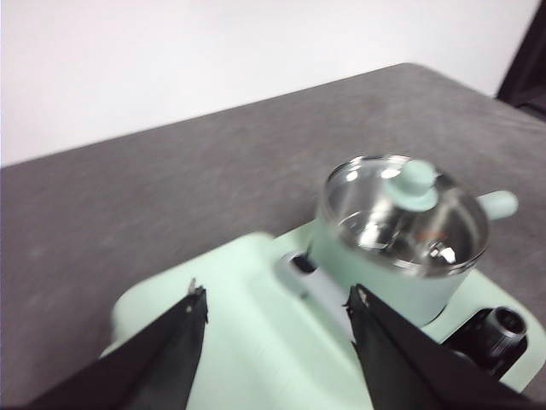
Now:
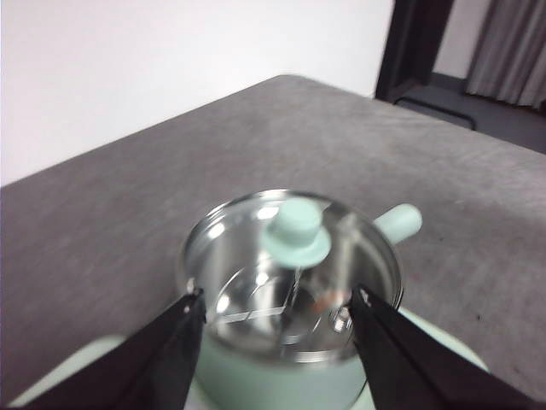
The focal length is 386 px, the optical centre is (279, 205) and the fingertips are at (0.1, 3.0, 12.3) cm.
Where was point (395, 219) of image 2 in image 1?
[494, 200]
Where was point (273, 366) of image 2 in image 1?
[379, 265]
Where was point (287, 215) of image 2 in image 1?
[411, 170]
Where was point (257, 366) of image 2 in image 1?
[368, 262]
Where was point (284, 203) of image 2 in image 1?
[408, 163]
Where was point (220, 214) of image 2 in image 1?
[358, 164]
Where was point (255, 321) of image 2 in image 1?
[362, 249]
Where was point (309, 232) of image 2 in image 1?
[424, 186]
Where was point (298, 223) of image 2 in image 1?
[418, 177]
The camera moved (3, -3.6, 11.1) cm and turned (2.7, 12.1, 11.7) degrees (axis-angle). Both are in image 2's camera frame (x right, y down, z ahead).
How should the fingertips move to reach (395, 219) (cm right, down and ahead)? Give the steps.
Match in image 1: (494, 200)
Lens distortion: small
With the camera's turn undone = (494, 200) rotated by (-2.7, -12.1, -11.7) degrees = (394, 186)
Disparity in y = 186 - 219 = -33 px
Pixels from centre = 186 - 205 = -19 px
Depth = (focal length × move down - pixels from centre × move ahead) / disparity = (386 × (-3.6) - (-19) × 11.1) / (-33) = (-1389.6 - (-210.9)) / (-33) = -1178.7 / (-33) = 35.7 cm
Right of the camera = (x - centre x) × depth / focal length = (395 - 279) × 35.7 / 386 = 10.7 cm
Down from the camera = (y - centre y) × depth / focal length = (219 - 205) × 35.7 / 386 = 1.3 cm
From the fingertips = (right, down, depth) - fingertips = (10.7, 1.3, 35.7) - (0.1, 3.0, 12.3) = (10.6, -1.7, 23.4) cm
Is that point where the fingertips would close? no
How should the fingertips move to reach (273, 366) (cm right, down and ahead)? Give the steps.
Match in image 1: (379, 265)
Lens distortion: small
With the camera's turn undone = (379, 265) rotated by (-2.7, -12.1, -11.7) degrees = (308, 268)
Disparity in y = 268 - 366 = -98 px
Pixels from centre = 268 - 205 = 63 px
Depth = (focal length × move down - pixels from centre × move ahead) / disparity = (386 × (-3.6) - 63 × 11.1) / (-98) = (-1389.6 - 699.3) / (-98) = -2088.9 / (-98) = 21.3 cm
Right of the camera = (x - centre x) × depth / focal length = (273 - 279) × 21.3 / 386 = -0.3 cm
Down from the camera = (y - centre y) × depth / focal length = (366 - 205) × 21.3 / 386 = 8.9 cm
From the fingertips = (right, down, depth) - fingertips = (-0.3, 8.9, 21.3) - (0.1, 3.0, 12.3) = (-0.4, 5.9, 9.0) cm
Is that point where the fingertips would close? no
